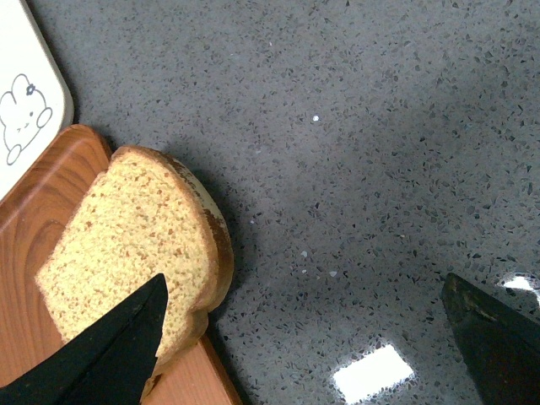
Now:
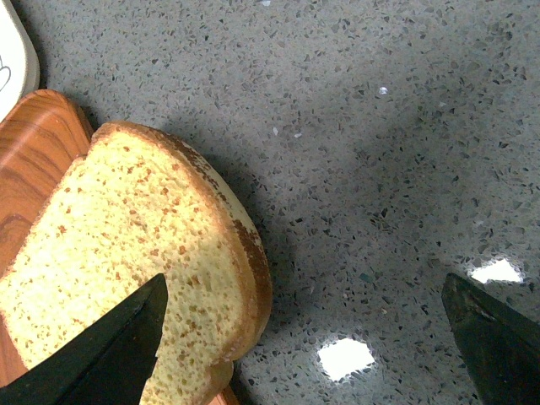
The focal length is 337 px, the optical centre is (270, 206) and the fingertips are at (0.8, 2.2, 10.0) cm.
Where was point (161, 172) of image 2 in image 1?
[157, 179]
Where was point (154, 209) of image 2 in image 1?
[152, 204]
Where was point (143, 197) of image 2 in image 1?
[145, 196]
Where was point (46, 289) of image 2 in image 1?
[76, 270]
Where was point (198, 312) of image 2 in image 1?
[181, 274]
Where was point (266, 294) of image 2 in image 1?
[227, 260]
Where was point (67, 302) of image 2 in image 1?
[91, 277]
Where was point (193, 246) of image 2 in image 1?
[177, 228]
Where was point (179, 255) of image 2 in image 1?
[168, 235]
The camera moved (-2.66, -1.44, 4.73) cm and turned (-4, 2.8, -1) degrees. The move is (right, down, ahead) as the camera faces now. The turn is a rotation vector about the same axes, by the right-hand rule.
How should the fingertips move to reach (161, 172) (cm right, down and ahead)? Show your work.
Same point in image 1: (157, 179)
Lens distortion: small
Corrected for the turn = (157, 179) rotated by (4, -2.8, 1) degrees = (138, 152)
Disparity in x = 138 − 161 = -23 px
Pixels from centre = 138 − 270 = -132 px
Depth = (focal length × move right − pixels from centre × move ahead) / disparity = (337 × (-2.66) − (-132) × 4.73) / (-23) = (-896.42 − (-624.36)) / (-23) = -272.06 / (-23) = 11.8 cm
Right of the camera = (x − centre x) × depth / focal length = (161 − 270) × 11.8 / 337 = -3.8 cm
Down from the camera = (y − centre y) × depth / focal length = (172 − 206) × 11.8 / 337 = -1.2 cm
From the fingertips = (right, down, depth) − fingertips = (-3.8, -1.2, 11.8) − (0.8, 2.2, 10.0) = (-4.6, -3.4, 1.8) cm
Would closing now pinch that exact spot? no
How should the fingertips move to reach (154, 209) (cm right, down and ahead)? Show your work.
Same point in image 1: (152, 204)
Lens distortion: small
Corrected for the turn = (152, 204) rotated by (4, -2.8, 1) degrees = (133, 178)
Disparity in y = 178 − 209 = -31 px
Pixels from centre = 178 − 206 = -28 px
Depth = (focal length × move down − pixels from centre × move ahead) / disparity = (337 × (-1.44) − (-28) × 4.73) / (-31) = (-485.28 − (-132.44)) / (-31) = -352.84 / (-31) = 11.4 cm
Right of the camera = (x − centre x) × depth / focal length = (154 − 270) × 11.4 / 337 = -3.9 cm
Down from the camera = (y − centre y) × depth / focal length = (209 − 206) × 11.4 / 337 = 0.1 cm
From the fingertips = (right, down, depth) − fingertips = (-3.9, 0.1, 11.4) − (0.8, 2.2, 10.0) = (-4.7, -2.1, 1.4) cm
Would closing now pinch that exact spot? no
